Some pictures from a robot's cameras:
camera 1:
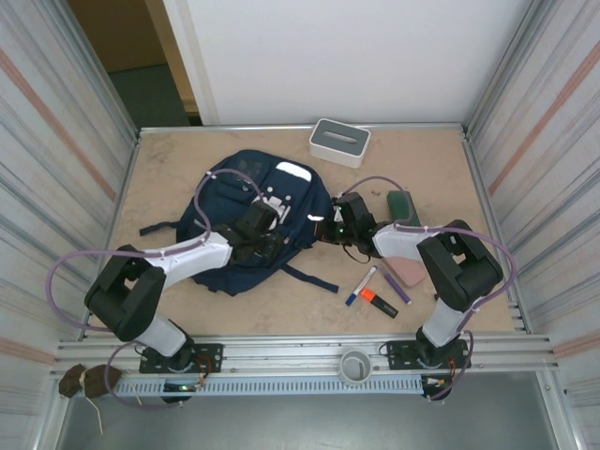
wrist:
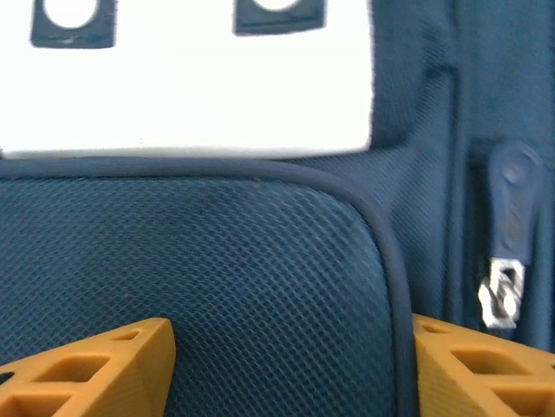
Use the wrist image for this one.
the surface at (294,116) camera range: 101 mm
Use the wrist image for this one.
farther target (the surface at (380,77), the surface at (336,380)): the surface at (380,77)
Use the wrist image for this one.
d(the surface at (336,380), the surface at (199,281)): 42 mm
